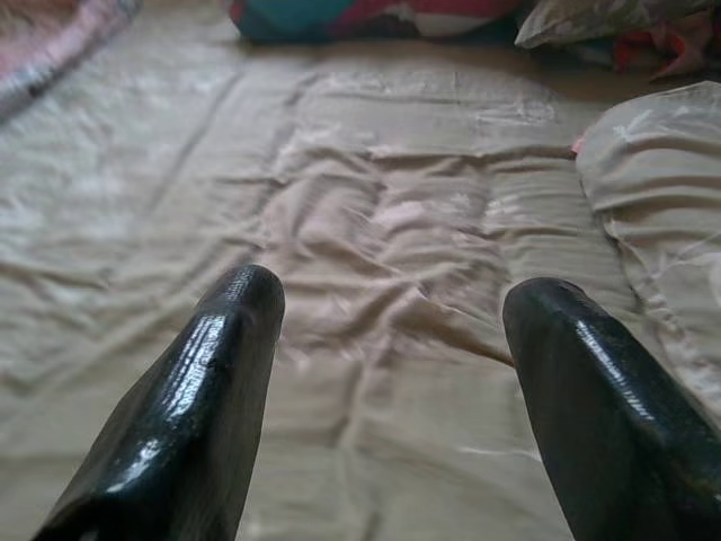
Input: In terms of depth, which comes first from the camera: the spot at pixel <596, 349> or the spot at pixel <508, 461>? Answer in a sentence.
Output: That would be the spot at pixel <596, 349>.
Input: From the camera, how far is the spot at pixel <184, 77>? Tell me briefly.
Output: Roughly 88.3 centimetres.
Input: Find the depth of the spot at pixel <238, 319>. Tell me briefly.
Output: 7.5 centimetres.
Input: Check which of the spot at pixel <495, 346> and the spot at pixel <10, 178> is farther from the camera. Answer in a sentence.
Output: The spot at pixel <10, 178> is further.
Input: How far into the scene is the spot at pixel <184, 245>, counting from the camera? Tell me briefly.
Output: Depth: 54.2 centimetres.
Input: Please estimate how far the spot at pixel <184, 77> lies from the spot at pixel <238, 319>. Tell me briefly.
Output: approx 95.4 centimetres
